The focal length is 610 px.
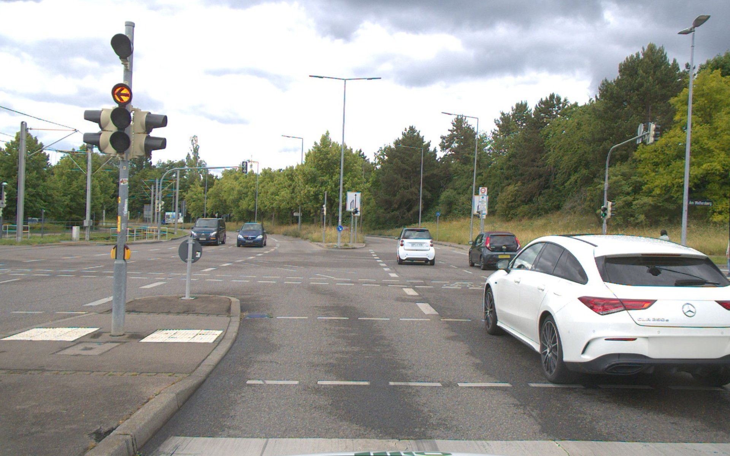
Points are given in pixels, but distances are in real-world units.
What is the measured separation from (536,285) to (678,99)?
4920 centimetres

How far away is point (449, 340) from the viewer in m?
8.25

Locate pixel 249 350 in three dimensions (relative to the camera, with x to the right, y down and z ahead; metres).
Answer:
(-1.46, 1.45, 7.43)

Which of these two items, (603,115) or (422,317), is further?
(603,115)

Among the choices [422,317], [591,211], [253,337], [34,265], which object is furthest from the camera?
[591,211]

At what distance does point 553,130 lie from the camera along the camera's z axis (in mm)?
67239

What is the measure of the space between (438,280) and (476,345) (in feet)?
32.8

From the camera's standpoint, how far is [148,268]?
2055 centimetres

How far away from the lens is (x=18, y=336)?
7.84 m

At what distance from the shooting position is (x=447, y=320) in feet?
33.2

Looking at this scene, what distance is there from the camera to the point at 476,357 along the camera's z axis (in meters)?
7.26

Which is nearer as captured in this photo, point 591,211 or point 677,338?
point 677,338

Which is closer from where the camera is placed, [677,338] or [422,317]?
[677,338]

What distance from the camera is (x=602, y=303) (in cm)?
531

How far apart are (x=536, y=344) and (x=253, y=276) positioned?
40.5 ft

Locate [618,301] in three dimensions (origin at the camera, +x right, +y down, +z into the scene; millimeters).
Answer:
(2095, 622, 5188)

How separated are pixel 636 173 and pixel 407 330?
45.7 metres

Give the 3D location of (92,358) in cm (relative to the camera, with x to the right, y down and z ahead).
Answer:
(-304, 140, 671)

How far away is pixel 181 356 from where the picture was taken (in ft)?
22.5

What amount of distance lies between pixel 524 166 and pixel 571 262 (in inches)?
2660

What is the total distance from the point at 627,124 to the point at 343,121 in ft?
82.7

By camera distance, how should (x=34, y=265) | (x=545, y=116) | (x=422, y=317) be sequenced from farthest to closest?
(x=545, y=116) → (x=34, y=265) → (x=422, y=317)

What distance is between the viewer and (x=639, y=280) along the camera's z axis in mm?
5131
